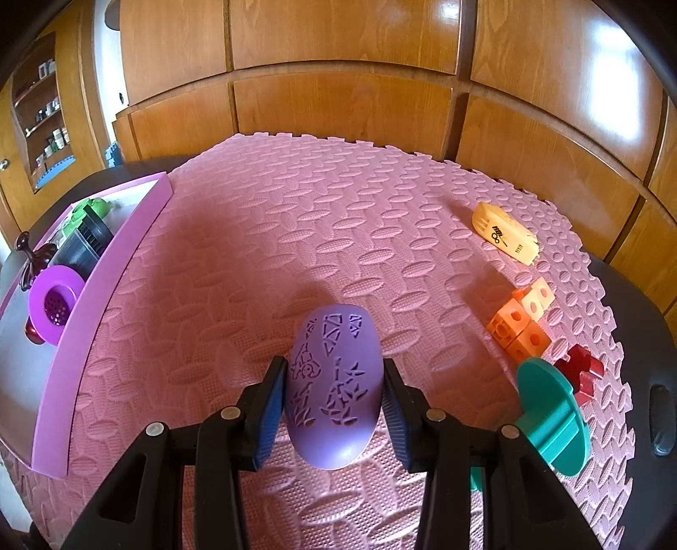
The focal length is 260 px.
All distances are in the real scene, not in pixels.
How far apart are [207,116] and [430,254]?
50.1cm

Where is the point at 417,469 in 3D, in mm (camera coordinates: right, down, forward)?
(25, 51, 61)

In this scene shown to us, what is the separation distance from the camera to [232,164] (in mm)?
290

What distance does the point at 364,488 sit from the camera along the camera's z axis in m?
0.091

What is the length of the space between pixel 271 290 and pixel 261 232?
2.47 inches

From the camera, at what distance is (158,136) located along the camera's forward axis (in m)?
0.443

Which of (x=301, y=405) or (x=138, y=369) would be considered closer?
(x=301, y=405)

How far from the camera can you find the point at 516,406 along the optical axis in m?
0.113

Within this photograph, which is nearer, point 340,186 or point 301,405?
point 301,405

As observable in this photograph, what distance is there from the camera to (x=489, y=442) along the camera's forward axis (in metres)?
0.063

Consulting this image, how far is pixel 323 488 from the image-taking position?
91mm

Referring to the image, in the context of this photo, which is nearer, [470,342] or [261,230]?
[470,342]

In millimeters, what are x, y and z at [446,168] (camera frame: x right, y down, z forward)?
(155, -174, 304)

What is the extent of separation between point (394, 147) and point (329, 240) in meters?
0.254

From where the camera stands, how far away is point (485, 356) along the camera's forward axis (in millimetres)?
134

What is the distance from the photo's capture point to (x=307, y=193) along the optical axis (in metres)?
0.238

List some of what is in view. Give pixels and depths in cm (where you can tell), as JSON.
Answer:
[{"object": "pink foam mat", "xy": [339, 220], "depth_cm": 21.0}, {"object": "teal spool", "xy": [554, 417]}, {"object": "purple egg-shaped shell", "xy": [334, 381], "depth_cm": 9.5}, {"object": "red block", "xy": [582, 372]}]

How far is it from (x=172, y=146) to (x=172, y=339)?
580 millimetres
